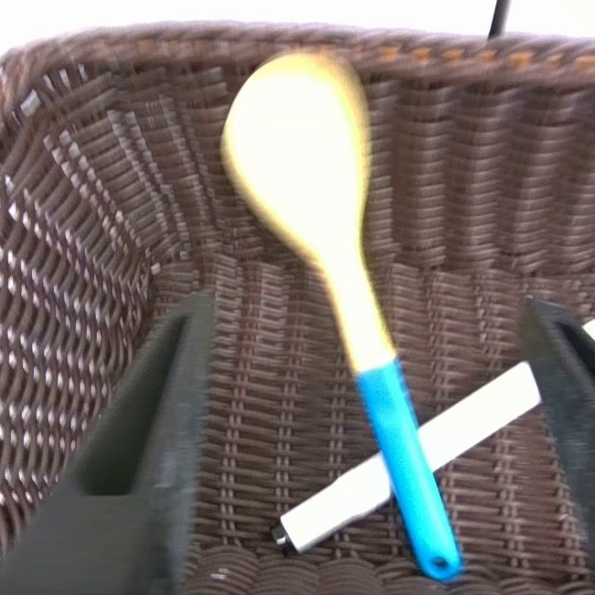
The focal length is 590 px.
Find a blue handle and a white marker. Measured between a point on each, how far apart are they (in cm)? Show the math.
Blue handle: pixel (383, 380), depth ~ 20.1 cm
White marker: pixel (460, 428), depth ~ 21.4 cm
Difference across the image ~ 3.4 cm
Depth difference = 21.4 - 20.1 = 1.3 cm
Straight-line distance = sqrt(difference across the image**2 + depth difference**2) = sqrt(3.4**2 + 1.3**2) = 3.6 cm
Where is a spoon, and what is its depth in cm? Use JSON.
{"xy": [298, 117], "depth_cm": 20.3}
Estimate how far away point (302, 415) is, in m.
0.238
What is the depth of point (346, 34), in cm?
19.1
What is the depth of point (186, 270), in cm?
26.9
